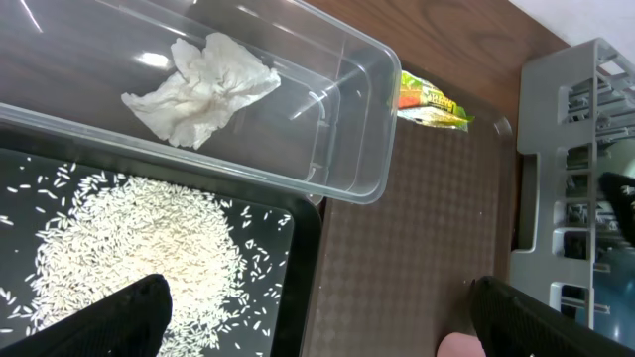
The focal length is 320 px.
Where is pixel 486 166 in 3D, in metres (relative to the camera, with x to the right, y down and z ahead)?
(0.242, -0.019, 0.466)

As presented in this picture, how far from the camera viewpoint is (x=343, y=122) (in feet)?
1.059

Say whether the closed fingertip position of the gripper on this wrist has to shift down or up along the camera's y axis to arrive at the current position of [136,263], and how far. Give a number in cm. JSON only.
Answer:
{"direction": "down", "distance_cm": 3.3}

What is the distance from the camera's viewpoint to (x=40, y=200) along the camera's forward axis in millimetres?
232

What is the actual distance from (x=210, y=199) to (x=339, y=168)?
12.1 centimetres

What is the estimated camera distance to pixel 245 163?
30.0cm

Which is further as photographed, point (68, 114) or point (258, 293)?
point (258, 293)

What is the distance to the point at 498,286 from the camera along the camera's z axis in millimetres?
85

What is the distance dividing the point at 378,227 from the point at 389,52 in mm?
192

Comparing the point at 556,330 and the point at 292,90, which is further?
the point at 292,90

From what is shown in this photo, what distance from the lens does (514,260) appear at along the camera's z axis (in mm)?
474

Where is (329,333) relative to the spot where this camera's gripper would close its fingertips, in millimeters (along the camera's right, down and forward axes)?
(11, 124, 233)

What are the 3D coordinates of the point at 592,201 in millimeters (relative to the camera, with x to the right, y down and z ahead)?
(347, 28, 405)

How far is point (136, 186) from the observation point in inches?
10.24

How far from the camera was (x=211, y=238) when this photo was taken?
0.284 meters

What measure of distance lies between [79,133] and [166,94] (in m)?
0.102

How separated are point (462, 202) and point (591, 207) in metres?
0.155

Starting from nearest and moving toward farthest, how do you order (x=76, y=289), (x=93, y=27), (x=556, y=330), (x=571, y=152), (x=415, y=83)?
(x=556, y=330) → (x=76, y=289) → (x=93, y=27) → (x=415, y=83) → (x=571, y=152)

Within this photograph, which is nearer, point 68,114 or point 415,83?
point 68,114

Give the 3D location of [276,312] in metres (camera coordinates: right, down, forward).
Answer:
(-0.041, 0.127, 0.305)

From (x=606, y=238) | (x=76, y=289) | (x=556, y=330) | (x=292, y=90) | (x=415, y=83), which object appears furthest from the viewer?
(x=606, y=238)

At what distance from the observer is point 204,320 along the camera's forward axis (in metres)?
0.275

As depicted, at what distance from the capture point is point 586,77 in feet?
1.432

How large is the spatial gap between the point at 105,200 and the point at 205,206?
0.075 m

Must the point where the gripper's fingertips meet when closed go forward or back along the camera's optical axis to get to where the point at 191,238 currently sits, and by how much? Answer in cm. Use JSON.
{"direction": "forward", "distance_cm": 18.1}

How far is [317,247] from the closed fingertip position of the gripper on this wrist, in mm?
215

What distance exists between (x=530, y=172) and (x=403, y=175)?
9.15 inches
